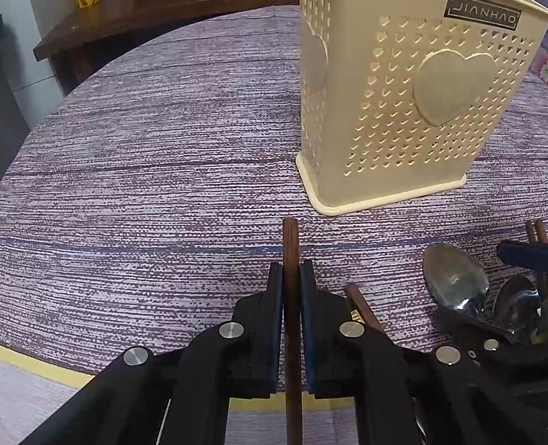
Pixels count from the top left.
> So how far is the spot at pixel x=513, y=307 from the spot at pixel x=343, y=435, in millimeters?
123mm
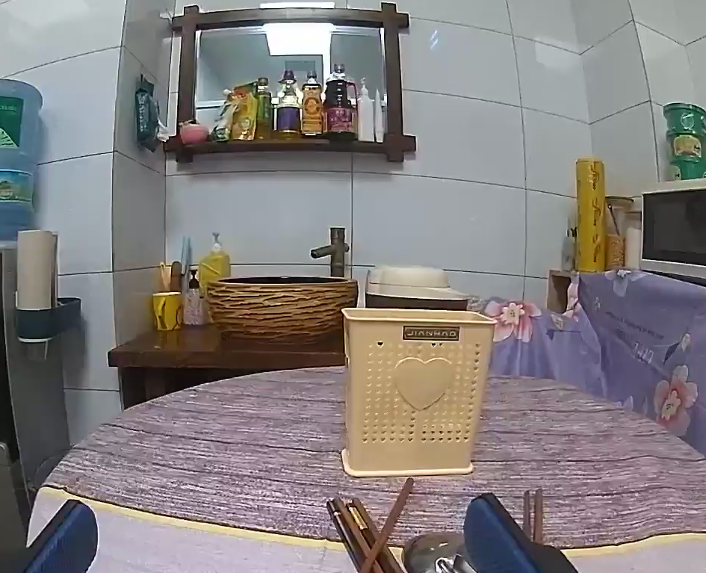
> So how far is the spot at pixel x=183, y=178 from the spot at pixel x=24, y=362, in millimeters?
794mm
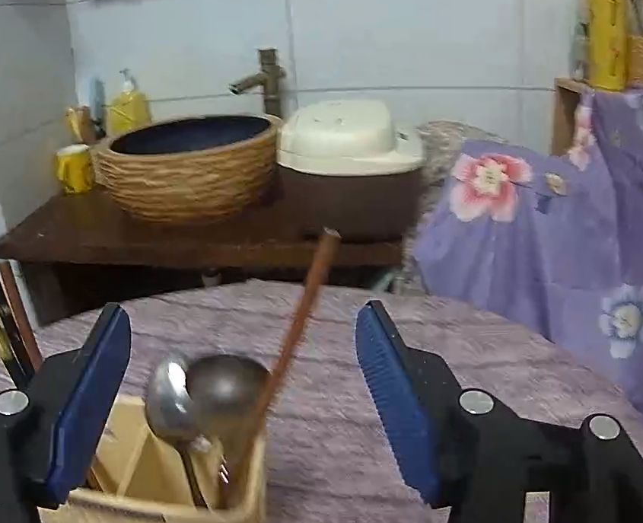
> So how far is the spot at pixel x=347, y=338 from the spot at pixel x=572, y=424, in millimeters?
270mm
